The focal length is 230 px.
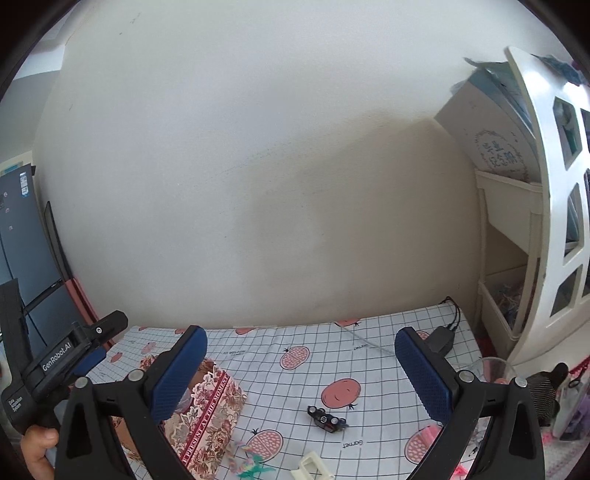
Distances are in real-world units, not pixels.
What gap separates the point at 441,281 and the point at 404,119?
15.14 inches

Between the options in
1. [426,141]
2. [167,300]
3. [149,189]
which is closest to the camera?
[426,141]

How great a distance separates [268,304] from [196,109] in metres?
0.577

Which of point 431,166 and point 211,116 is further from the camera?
point 211,116

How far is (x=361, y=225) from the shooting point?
1.578 feet

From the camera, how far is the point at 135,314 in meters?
0.915

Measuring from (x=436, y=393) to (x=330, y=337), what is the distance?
1.456 feet

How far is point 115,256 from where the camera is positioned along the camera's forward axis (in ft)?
2.525

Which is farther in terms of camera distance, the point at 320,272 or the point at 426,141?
the point at 320,272

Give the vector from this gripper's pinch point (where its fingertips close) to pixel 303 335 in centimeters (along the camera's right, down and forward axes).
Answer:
(1.0, 14.3, 39.0)

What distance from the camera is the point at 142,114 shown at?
1.538ft

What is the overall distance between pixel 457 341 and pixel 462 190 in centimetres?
31.5

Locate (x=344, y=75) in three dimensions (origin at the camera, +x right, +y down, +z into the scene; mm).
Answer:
(94, -379, 345)

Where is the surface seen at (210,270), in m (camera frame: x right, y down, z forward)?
(-0.264, 0.029, 0.641)

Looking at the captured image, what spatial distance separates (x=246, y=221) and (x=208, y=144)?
0.224 meters

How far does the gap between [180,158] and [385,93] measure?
0.528m

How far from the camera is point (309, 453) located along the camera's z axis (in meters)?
0.249

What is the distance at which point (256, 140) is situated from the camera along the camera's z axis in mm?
451

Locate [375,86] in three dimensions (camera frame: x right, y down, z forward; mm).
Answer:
(154, -352, 341)

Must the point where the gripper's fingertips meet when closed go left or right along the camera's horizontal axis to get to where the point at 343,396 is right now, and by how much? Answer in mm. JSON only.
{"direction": "right", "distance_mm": 76}

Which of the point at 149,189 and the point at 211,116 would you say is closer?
the point at 211,116

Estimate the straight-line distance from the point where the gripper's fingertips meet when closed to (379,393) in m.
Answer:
0.298

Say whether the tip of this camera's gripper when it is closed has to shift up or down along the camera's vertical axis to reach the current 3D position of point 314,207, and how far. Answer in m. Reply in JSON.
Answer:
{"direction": "up", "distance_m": 0.153}

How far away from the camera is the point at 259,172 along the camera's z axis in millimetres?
481

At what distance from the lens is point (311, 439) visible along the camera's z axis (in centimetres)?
27.5

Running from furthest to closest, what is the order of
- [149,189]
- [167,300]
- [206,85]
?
[167,300] > [149,189] > [206,85]

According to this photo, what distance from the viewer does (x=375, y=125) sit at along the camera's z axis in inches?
14.95
